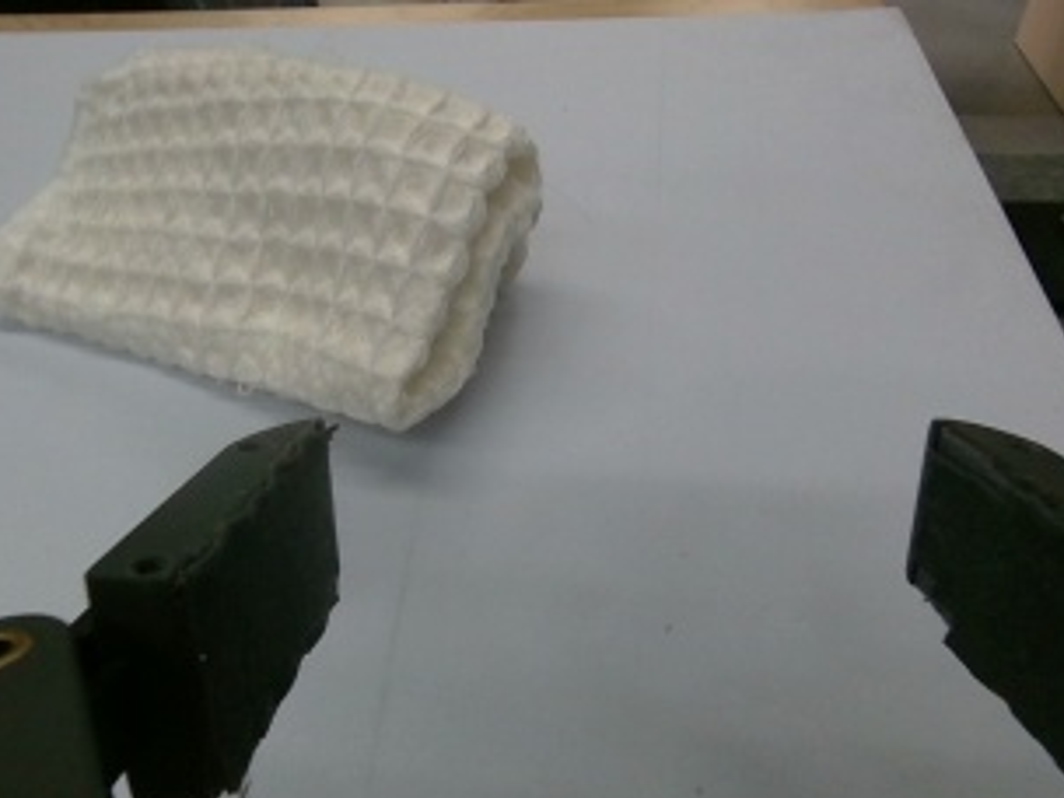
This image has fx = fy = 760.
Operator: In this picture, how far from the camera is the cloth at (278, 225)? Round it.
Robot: around 0.19 m
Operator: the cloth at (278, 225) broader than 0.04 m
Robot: yes
